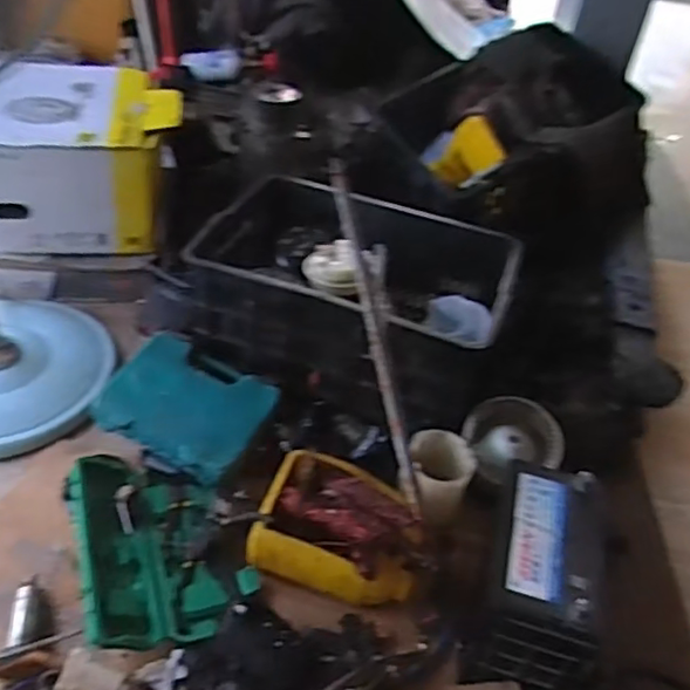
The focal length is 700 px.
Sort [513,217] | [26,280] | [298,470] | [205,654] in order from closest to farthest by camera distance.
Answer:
[205,654] < [298,470] < [26,280] < [513,217]

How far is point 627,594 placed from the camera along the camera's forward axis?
1.039m

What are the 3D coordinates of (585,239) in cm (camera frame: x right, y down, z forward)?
(51.2, -22.4, 151.0)

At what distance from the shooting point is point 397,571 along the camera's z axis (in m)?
0.954

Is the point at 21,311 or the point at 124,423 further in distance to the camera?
the point at 21,311

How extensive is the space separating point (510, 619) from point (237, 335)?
24.25 inches

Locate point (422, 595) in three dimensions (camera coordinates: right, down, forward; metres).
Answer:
(0.105, 0.341, 0.950)

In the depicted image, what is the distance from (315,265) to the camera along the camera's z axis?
117.5cm

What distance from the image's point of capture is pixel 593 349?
4.144 feet

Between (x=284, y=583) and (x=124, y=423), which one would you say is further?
(x=124, y=423)

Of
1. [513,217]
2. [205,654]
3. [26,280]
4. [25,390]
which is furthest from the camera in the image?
[513,217]

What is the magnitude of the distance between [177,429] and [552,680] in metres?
0.607

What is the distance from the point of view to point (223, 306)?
1.141 meters

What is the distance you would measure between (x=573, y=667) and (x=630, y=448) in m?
0.419

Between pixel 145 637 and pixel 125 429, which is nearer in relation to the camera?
pixel 145 637

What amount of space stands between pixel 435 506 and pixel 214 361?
417 millimetres

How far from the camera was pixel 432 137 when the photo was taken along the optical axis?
5.223 ft

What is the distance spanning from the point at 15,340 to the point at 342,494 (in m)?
0.648

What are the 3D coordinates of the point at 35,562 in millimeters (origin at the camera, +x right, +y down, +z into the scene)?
(-424, 298, 947)

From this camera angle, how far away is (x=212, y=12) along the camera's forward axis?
5.534ft

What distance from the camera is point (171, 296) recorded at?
125.7cm

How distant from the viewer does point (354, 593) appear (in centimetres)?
90.0

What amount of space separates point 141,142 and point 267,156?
0.782 feet
